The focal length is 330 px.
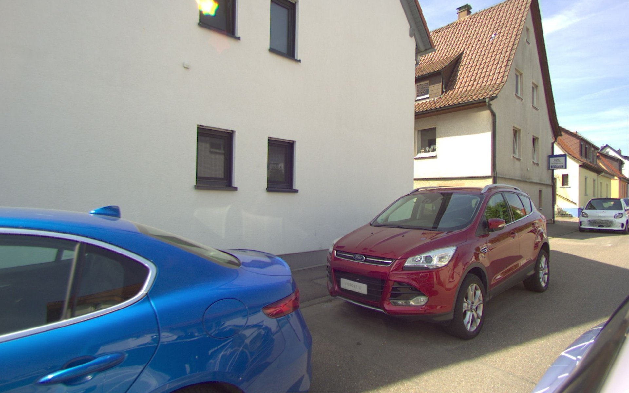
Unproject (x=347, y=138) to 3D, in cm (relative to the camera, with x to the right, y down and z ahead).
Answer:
(85, -121, 750)

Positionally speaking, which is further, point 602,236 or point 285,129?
point 602,236

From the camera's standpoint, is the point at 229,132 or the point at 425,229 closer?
the point at 425,229

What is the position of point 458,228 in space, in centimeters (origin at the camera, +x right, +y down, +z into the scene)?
(174, 41, 383)

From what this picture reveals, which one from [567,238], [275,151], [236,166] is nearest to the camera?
[236,166]

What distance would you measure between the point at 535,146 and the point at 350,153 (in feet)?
47.9

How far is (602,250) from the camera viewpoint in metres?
9.25

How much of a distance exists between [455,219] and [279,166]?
11.5 ft

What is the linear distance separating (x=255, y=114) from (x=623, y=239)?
13973mm

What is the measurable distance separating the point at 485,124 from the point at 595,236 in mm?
5921

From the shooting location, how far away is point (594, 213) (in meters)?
14.7

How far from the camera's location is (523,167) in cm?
1506

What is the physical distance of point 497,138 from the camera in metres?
12.9

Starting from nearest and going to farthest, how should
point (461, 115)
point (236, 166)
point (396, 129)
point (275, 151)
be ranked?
point (236, 166) < point (275, 151) < point (396, 129) < point (461, 115)

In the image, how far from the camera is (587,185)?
24509mm

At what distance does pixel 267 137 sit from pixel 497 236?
13.2 feet

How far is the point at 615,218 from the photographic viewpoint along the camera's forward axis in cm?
1412

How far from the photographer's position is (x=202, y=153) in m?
5.43

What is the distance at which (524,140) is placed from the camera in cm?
1521

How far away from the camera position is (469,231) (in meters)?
3.76

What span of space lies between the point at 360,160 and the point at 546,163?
14944mm

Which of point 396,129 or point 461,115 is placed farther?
point 461,115

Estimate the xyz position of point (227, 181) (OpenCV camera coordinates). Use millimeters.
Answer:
(-1451, -190, 5716)
